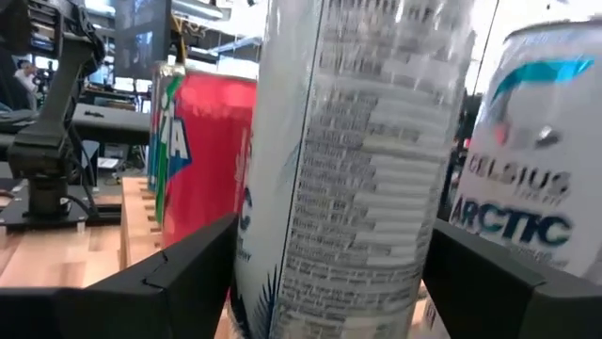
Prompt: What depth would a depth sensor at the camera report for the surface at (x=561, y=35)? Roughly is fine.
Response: 107mm

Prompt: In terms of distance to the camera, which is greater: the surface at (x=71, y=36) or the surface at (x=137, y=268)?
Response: The surface at (x=71, y=36)

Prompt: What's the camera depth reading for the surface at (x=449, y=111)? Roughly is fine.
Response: 70mm

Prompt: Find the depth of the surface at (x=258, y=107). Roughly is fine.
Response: 79mm

